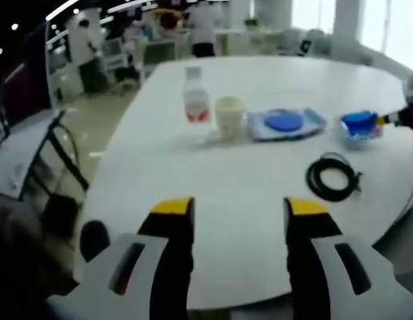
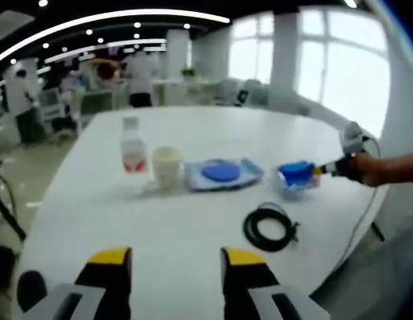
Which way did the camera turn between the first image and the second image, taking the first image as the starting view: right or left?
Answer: right
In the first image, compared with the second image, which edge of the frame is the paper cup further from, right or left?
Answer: left
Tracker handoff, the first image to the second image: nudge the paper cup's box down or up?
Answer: down
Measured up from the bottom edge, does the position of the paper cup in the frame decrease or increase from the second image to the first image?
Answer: increase
